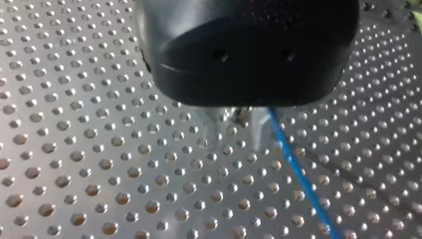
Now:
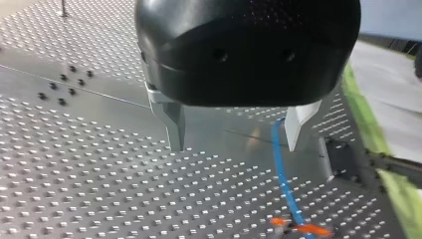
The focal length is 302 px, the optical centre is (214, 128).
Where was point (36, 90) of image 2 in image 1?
out of view
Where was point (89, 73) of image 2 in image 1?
out of view
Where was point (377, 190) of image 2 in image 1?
[410, 27]
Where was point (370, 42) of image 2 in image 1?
out of view
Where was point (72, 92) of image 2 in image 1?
out of view
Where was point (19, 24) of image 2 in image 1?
out of view
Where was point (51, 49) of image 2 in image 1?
out of view
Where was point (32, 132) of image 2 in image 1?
out of view
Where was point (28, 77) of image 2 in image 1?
out of view
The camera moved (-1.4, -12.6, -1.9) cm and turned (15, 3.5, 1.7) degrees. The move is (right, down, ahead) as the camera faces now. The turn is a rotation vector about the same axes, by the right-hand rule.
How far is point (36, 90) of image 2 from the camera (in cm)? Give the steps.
Match in image 1: out of view, so can't triangulate
Depth by eye ≈ 45.9 cm
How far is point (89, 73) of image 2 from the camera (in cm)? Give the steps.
Match in image 1: out of view, so can't triangulate
Depth by eye ≈ 52.1 cm
